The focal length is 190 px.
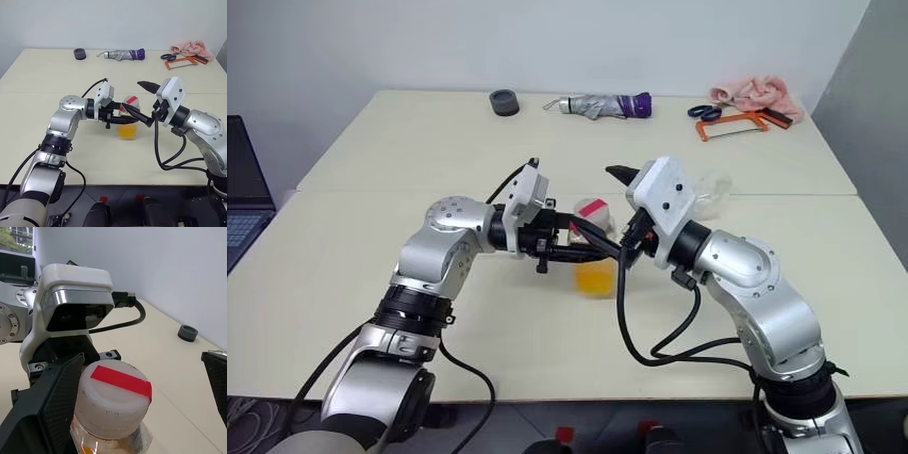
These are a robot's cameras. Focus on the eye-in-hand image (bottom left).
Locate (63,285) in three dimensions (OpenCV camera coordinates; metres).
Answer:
(-0.030, -0.033, 0.114)

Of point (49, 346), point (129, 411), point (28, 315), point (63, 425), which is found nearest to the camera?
point (63, 425)

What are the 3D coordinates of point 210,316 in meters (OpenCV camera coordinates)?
(0.354, -0.089, 0.662)

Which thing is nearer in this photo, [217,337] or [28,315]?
[28,315]

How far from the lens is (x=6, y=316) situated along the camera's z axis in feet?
0.631

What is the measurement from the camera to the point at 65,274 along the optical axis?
0.376 ft

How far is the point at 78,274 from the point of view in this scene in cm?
11.9

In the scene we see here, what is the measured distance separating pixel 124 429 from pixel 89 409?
2.1 cm

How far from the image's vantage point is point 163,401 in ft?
1.191

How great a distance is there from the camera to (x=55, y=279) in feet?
0.366

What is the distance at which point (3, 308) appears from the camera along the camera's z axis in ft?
0.616

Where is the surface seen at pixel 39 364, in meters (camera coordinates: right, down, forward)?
(-0.057, 0.019, 0.148)

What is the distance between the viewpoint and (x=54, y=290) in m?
0.113

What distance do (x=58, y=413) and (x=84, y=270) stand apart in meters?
0.091

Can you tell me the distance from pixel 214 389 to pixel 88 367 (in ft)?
0.229

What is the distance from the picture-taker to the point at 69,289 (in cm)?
11.5

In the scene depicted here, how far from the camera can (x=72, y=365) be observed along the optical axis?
0.088 meters

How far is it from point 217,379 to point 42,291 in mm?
113

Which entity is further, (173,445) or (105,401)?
(173,445)

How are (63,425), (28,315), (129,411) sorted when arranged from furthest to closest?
(28,315), (129,411), (63,425)

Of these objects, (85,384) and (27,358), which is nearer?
(85,384)

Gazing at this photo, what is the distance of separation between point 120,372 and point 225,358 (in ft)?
0.188

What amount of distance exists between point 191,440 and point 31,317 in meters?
0.304
